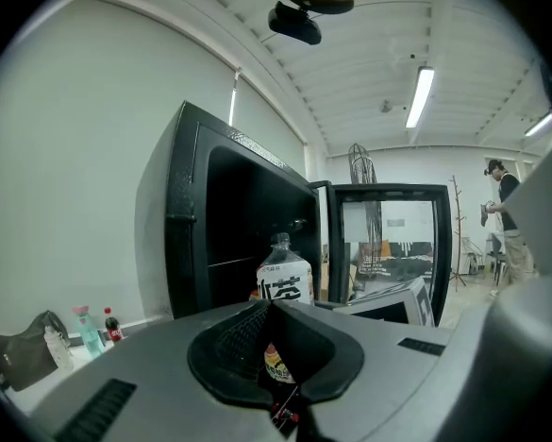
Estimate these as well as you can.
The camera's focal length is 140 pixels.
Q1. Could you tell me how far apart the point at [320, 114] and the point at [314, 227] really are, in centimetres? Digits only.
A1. 273.5

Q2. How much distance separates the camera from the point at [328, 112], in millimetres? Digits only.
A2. 2131

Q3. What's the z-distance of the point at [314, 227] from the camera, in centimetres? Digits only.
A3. 38.8

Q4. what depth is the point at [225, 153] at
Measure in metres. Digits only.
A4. 0.148

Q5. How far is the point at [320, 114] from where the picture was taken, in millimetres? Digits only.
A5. 2195

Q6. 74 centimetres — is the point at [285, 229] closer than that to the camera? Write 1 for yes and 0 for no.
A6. 1

